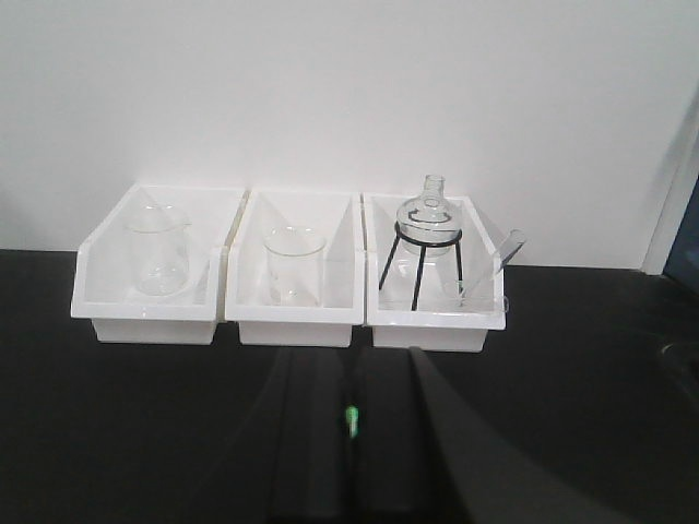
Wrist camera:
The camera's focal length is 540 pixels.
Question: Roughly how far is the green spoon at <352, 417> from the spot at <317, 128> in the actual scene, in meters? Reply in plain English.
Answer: In the real scene, the green spoon at <352, 417> and the spot at <317, 128> are separated by 0.659 m, point to point.

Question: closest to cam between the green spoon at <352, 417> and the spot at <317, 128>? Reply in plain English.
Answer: Between the green spoon at <352, 417> and the spot at <317, 128>, the lens is nearest to the green spoon at <352, 417>.

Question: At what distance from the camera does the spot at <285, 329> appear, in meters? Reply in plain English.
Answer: Relative to the camera, the spot at <285, 329> sits at a depth of 0.615 m.

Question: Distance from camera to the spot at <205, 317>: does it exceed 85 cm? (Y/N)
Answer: N

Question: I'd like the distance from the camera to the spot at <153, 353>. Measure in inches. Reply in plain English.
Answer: The depth of the spot at <153, 353> is 24.1 in.

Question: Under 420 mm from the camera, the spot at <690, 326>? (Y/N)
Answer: N

